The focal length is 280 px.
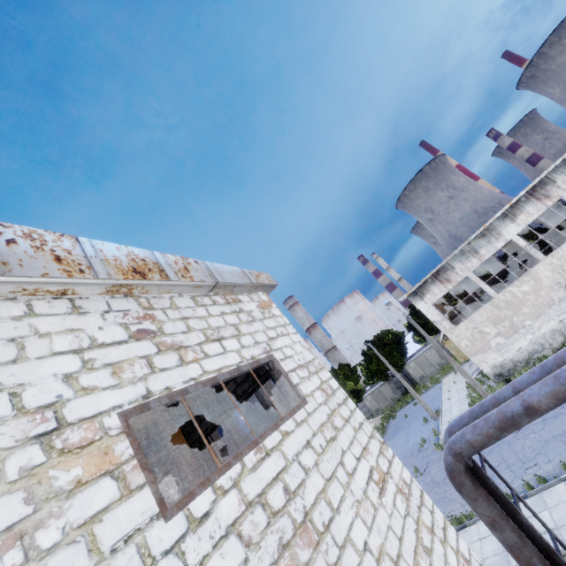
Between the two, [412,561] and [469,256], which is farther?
[469,256]

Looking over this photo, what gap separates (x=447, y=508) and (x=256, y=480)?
17.6 m

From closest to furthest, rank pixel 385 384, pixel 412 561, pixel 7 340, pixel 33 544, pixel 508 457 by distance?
pixel 33 544
pixel 7 340
pixel 412 561
pixel 508 457
pixel 385 384

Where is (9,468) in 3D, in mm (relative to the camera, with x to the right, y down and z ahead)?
(-1942, 1314, 2008)

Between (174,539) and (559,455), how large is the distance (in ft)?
57.9

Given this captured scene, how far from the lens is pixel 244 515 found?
2.83 metres

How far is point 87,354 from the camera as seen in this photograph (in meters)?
2.97

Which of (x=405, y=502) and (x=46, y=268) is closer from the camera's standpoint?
(x=46, y=268)

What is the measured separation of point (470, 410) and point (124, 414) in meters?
9.26

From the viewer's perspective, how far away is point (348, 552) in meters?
3.28

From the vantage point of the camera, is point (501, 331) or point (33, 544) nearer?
point (33, 544)

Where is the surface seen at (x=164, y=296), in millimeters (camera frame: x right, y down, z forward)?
(-1850, 215, 4434)

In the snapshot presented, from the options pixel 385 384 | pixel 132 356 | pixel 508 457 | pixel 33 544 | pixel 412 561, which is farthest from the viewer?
pixel 385 384

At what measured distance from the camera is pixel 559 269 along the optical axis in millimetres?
20906

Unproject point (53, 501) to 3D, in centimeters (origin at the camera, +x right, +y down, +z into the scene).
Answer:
(-165, 157, 203)

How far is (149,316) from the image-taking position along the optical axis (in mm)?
3920

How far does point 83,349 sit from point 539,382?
9.31m

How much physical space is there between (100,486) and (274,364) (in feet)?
10.4

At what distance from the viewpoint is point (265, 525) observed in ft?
9.47

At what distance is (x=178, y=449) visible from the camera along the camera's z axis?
297 inches

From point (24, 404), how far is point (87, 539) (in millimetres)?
1152

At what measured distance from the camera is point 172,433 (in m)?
7.76

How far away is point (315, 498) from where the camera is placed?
3529mm
